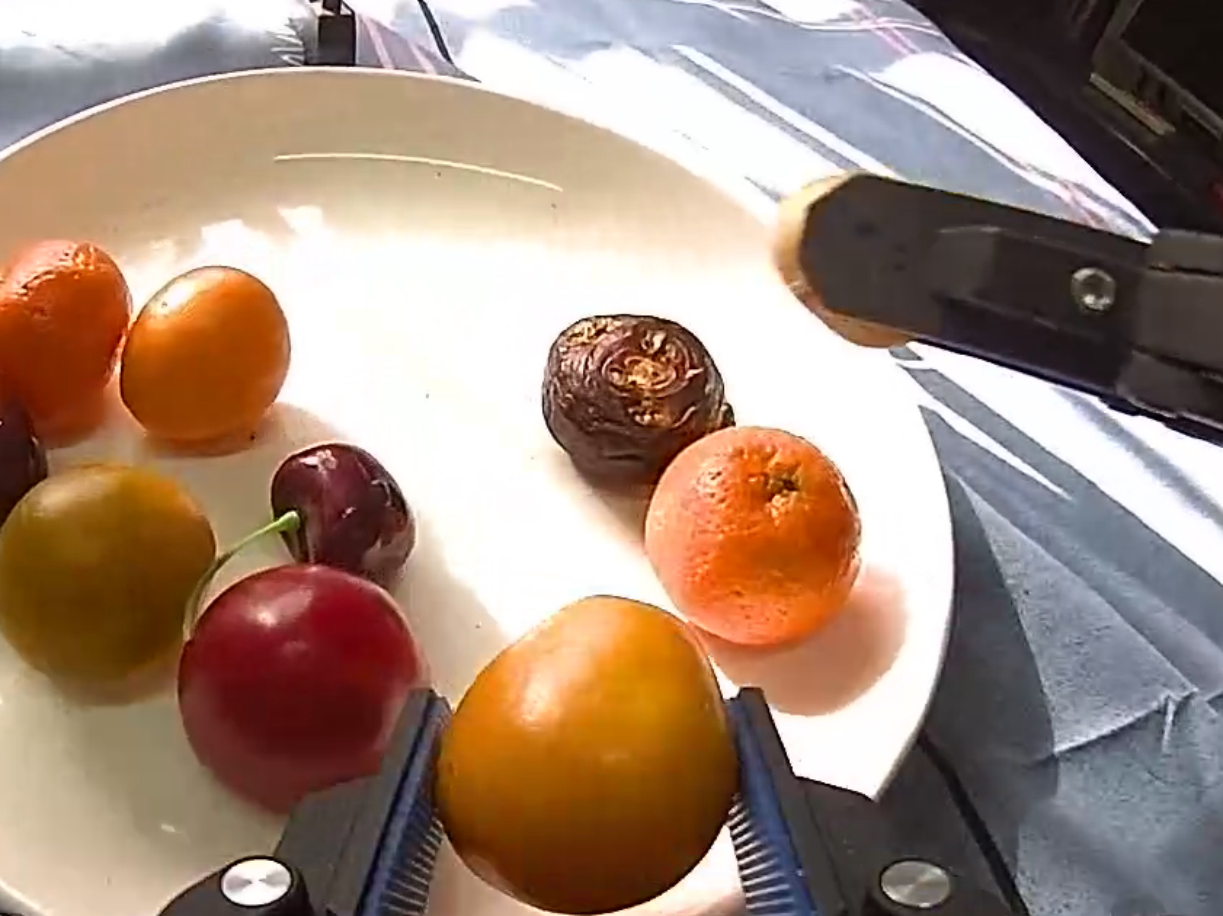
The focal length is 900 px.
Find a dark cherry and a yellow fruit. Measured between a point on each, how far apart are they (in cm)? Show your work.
Dark cherry: at (354, 521), depth ≈ 16.2 cm
Yellow fruit: at (588, 758), depth ≈ 9.8 cm
Difference in the image plane ≈ 5.0 cm
Depth difference = 16.2 - 9.8 = 6.4 cm
Distance = sqrt(difference in the image plane^2 + depth difference^2) = sqrt(5.0^2 + 6.4^2) = 8.1 cm
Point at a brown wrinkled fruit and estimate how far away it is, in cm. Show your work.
Pixel: (628, 384)
Edge pixels: (558, 442), (697, 339)
Apparent size = sqrt((697 - 558)^2 + (442 - 339)^2) = 173 px
True size ≈ 4.1 cm
Depth = focal length * true size / apparent size = 900 * 4.1 / 173 = 21.3 cm
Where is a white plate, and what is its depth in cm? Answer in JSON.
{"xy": [434, 226], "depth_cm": 25.2}
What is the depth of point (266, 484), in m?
0.186
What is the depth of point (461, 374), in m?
0.221
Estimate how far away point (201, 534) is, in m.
0.147
